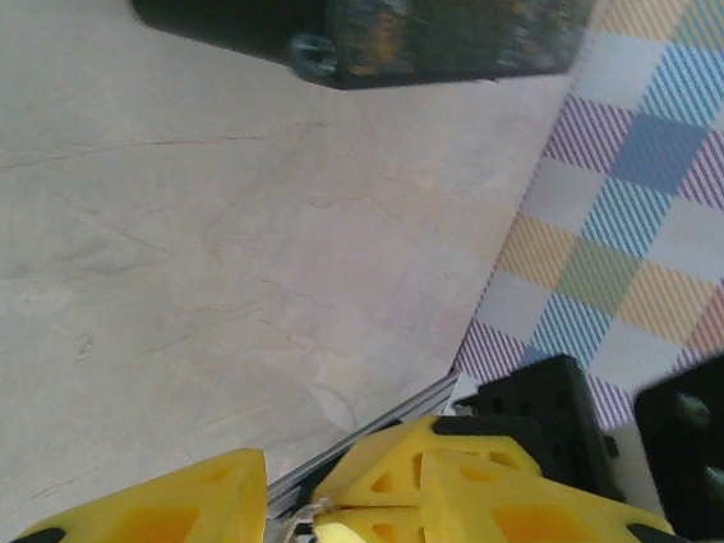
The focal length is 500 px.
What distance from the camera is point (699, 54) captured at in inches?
25.61

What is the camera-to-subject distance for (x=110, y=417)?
228 mm

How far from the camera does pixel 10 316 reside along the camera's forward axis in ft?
0.557

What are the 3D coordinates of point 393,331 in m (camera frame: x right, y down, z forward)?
(0.031, 0.059, 0.489)

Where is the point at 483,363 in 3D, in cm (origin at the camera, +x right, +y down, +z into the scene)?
(19.2, 14.6, 80.1)

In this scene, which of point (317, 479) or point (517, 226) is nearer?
point (317, 479)

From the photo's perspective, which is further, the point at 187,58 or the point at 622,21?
the point at 622,21

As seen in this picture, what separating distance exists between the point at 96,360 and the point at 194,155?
0.320 ft

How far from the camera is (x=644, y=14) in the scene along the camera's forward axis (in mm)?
676

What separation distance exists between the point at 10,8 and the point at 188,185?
88mm

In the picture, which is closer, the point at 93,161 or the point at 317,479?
the point at 93,161

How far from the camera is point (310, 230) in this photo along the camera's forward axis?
0.302 metres

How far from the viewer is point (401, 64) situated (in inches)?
5.98

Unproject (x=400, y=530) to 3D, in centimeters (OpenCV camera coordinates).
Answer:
(1.0, 6.7, 12.9)

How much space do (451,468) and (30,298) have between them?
164 millimetres

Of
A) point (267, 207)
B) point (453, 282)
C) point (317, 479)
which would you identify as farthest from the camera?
point (453, 282)

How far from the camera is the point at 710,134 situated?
0.647 m

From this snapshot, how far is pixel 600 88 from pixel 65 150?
2.366 ft

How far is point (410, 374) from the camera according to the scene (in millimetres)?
593

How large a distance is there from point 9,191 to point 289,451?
12.27 inches

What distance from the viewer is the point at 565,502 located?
69 millimetres

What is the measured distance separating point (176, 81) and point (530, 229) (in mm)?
654

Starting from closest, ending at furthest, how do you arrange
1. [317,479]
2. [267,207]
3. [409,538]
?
[409,538], [267,207], [317,479]
